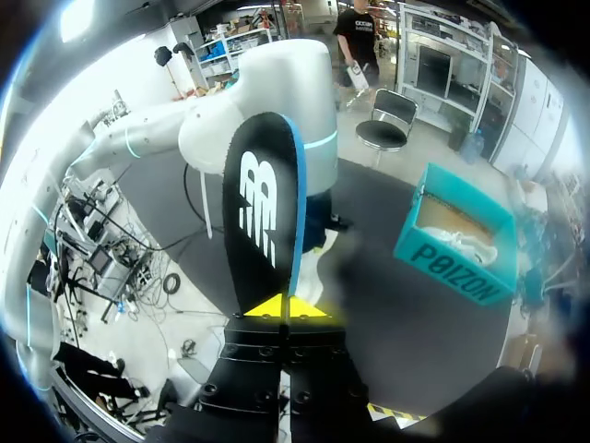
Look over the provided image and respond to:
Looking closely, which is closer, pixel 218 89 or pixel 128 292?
pixel 128 292

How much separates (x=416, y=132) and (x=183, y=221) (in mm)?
2741

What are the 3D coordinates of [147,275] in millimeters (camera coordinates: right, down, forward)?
(-1315, 481, 1423)

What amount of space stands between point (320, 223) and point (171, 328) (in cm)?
155.3

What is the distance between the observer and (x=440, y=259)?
1.223 feet

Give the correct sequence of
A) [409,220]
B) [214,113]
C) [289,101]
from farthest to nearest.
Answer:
[409,220]
[214,113]
[289,101]

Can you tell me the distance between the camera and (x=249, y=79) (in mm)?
149

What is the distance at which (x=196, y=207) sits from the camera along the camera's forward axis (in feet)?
2.40

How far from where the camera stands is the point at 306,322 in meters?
0.09

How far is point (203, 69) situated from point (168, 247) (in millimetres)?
4807

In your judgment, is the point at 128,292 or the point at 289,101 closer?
the point at 289,101

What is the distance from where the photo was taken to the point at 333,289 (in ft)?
1.60

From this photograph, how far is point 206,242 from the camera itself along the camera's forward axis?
63.3cm

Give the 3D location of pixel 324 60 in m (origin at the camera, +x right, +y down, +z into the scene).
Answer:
(0.033, -0.153, 0.133)

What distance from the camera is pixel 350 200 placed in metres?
0.63

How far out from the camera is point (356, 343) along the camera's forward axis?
39.8 cm

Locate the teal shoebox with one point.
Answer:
(456, 242)

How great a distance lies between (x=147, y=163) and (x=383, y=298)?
1556 mm
